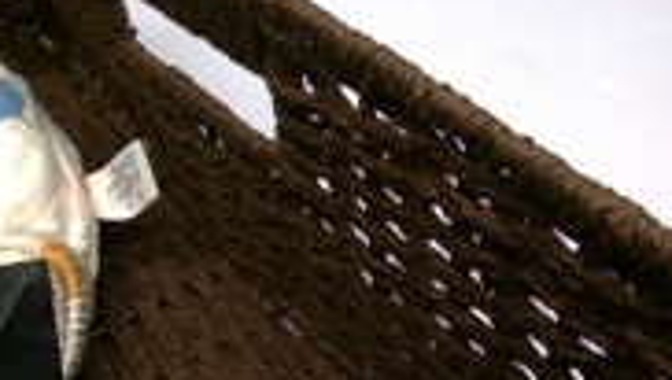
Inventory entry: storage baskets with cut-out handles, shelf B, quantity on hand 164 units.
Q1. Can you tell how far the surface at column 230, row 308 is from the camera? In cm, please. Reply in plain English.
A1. The surface at column 230, row 308 appears at a camera distance of 26.1 centimeters.

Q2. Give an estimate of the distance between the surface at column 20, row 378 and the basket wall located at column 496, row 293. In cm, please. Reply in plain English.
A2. Straight-line distance, the surface at column 20, row 378 to the basket wall located at column 496, row 293: 9.8 centimeters.

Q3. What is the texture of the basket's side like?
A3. It has a woven texture with many small gaps in it.

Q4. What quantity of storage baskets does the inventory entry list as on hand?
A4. 164 units

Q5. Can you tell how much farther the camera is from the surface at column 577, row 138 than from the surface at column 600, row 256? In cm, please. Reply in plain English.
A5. With the surface at column 600, row 256 set to zero depth, the surface at column 577, row 138 sits at 19.3 centimeters.

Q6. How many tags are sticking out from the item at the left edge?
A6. One

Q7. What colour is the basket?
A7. Dark brown

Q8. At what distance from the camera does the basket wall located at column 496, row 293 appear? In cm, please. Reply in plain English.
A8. Measured from the camera, the basket wall located at column 496, row 293 is 15.7 centimeters away.

